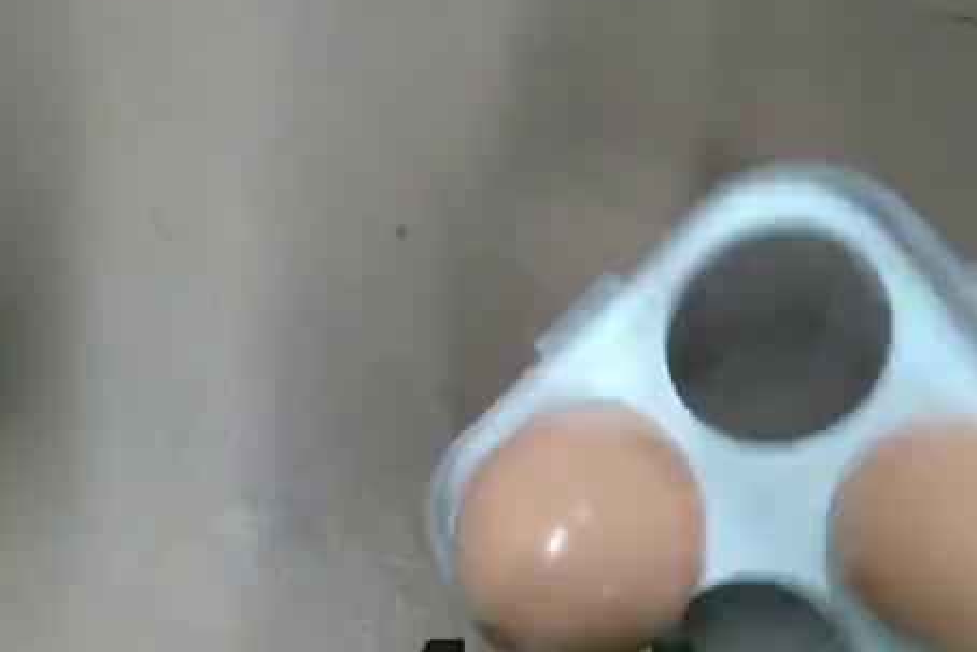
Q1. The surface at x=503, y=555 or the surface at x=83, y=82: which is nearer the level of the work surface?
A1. surface at x=83, y=82

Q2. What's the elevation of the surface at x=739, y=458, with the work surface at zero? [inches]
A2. 1.7

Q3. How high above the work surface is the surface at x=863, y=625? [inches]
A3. 1.9

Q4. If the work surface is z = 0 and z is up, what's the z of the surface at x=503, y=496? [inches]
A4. 2.4

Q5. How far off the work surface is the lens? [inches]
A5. 7.0

